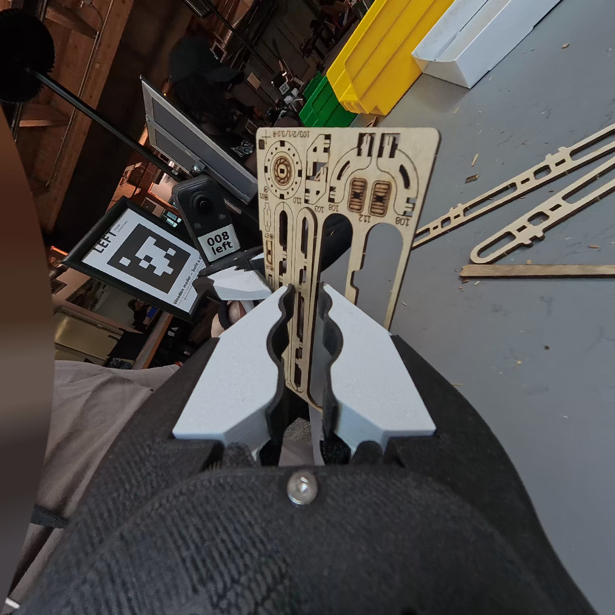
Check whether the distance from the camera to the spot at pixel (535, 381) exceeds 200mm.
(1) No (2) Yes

1

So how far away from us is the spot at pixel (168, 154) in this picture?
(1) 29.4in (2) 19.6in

1

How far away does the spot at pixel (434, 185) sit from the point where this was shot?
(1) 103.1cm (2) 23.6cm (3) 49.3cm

2

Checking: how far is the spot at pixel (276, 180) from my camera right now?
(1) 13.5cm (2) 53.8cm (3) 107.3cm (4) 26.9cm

1

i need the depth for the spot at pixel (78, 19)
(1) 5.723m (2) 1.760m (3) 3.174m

3

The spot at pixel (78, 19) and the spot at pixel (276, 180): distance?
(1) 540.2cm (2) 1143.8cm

1

